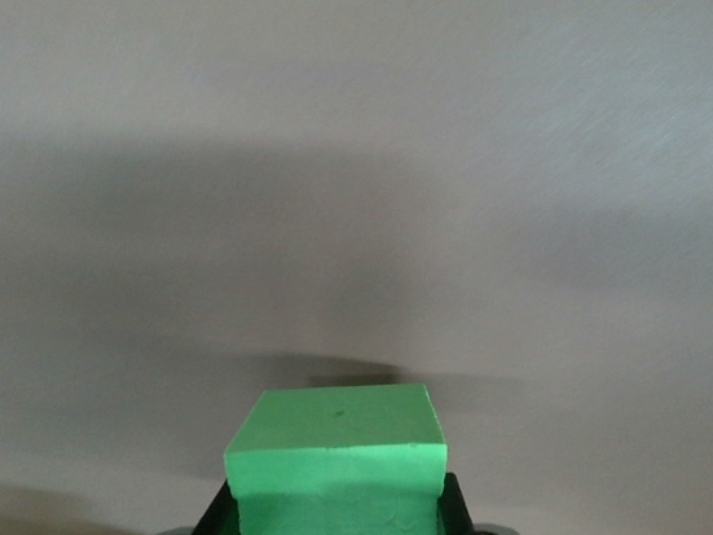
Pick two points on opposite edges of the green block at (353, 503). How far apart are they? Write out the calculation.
Actual span ~ 5.3 cm
Edge pixels: (240, 503), (435, 503)
Apparent span = 435 - 240 = 195 px
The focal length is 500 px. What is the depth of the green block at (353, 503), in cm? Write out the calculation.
Distance from the camera = focal length * actual span / apparent span = 500 * 5.3 / 195 = 13.6 cm
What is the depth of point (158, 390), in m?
0.217
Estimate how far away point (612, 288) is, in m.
0.194
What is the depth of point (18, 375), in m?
0.221
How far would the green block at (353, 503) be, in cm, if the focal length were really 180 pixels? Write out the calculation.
Distance from the camera = focal length * actual span / apparent span = 180 * 5.3 / 195 = 4.9 cm
